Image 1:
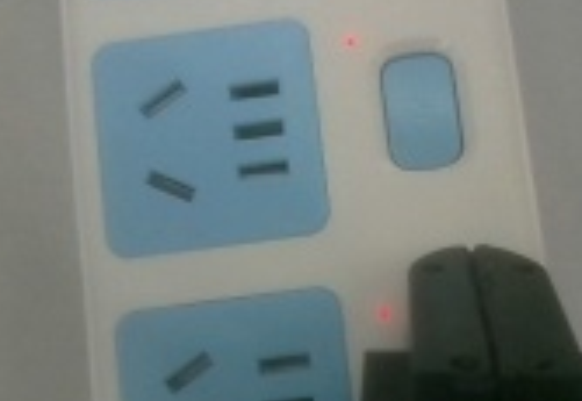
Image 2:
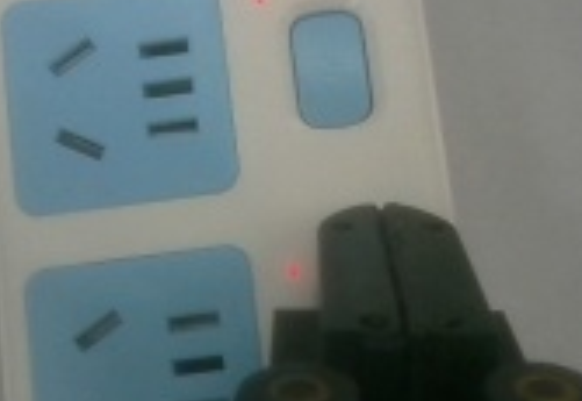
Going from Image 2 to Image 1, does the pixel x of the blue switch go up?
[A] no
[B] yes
B
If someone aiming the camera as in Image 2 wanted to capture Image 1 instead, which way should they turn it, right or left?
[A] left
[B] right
A
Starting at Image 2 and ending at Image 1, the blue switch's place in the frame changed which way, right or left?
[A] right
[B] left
A
